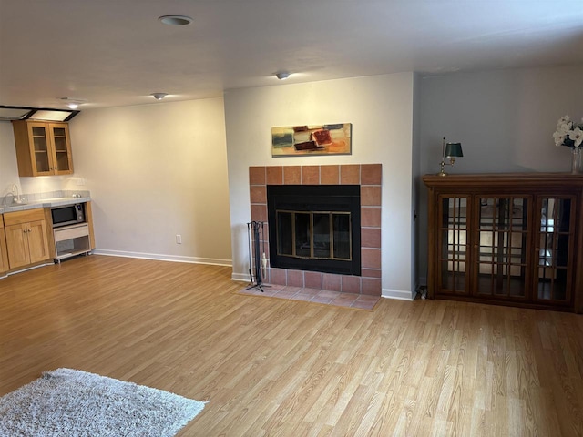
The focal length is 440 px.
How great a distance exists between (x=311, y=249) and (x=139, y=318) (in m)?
1.89

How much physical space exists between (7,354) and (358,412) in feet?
9.08

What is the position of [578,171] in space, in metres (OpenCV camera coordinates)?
(2.64, -0.43, 4.00)

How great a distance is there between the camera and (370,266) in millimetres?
4508

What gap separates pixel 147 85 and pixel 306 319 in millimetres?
2759

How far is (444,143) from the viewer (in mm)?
4477

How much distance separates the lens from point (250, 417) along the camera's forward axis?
8.24 ft

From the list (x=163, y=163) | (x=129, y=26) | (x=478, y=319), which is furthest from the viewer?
(x=163, y=163)

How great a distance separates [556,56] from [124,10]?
336 cm

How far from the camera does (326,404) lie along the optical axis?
2617 mm

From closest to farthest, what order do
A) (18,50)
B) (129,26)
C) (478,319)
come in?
(129,26) → (18,50) → (478,319)

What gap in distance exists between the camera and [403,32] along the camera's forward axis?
2.66 meters

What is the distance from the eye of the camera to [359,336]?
11.7ft

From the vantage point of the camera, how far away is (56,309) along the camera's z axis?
4.43 m

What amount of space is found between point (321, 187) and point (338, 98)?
2.99 feet

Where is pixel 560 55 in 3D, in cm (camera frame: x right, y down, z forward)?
(217, -132, 351)

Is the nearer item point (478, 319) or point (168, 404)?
point (168, 404)

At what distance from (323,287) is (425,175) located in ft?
5.23

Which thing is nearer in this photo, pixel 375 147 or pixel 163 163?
pixel 375 147

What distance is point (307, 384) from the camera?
112 inches

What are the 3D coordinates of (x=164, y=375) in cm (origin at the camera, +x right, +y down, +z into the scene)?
(-88, 109, 301)

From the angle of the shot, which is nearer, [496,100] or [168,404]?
[168,404]

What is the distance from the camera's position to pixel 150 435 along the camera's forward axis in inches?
92.3
